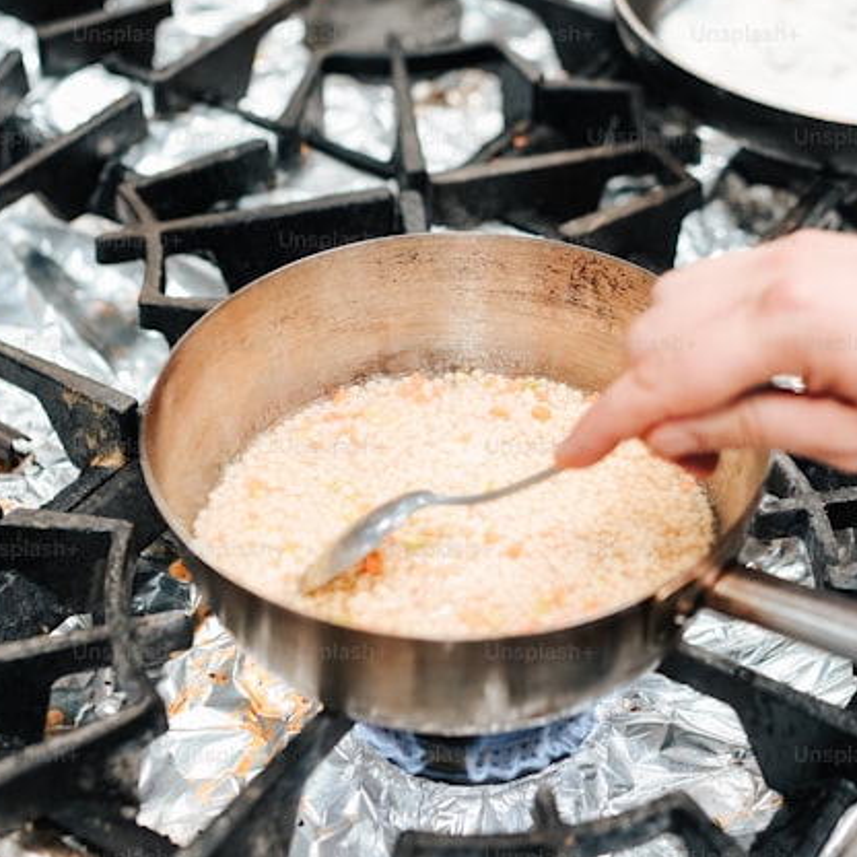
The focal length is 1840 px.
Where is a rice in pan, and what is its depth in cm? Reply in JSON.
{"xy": [452, 544], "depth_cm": 65.7}
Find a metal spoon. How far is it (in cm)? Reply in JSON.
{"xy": [390, 522], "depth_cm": 63.8}
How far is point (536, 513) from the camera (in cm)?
67.2
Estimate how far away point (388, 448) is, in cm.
70.3
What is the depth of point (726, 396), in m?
0.577
